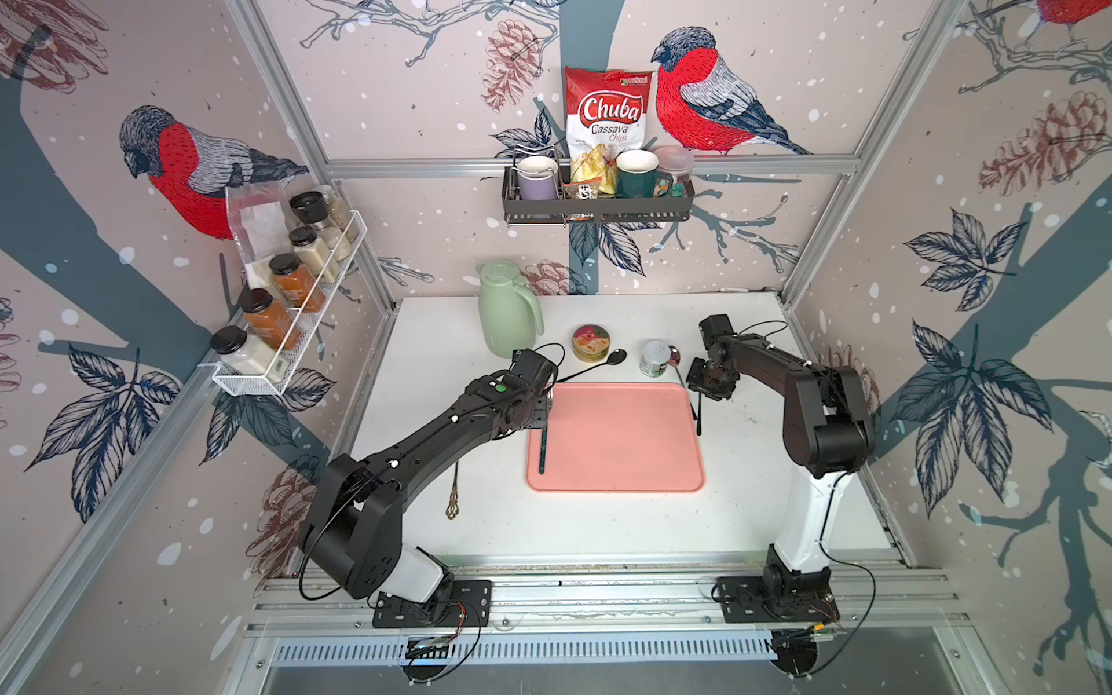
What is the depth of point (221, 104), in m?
0.678
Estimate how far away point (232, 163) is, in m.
0.721
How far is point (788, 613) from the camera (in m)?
0.686
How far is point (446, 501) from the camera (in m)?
0.867
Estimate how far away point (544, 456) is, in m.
0.919
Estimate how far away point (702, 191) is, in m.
1.047
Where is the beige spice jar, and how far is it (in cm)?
(312, 251), 77.1 cm
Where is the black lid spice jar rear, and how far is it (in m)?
(310, 207), 0.798 m
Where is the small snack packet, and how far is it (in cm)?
(589, 189), 85.9 cm
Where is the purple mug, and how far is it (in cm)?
(537, 175), 80.5 cm
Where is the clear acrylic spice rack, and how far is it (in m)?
(266, 372), 0.632 m
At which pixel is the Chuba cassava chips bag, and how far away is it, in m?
(608, 111), 0.806 m
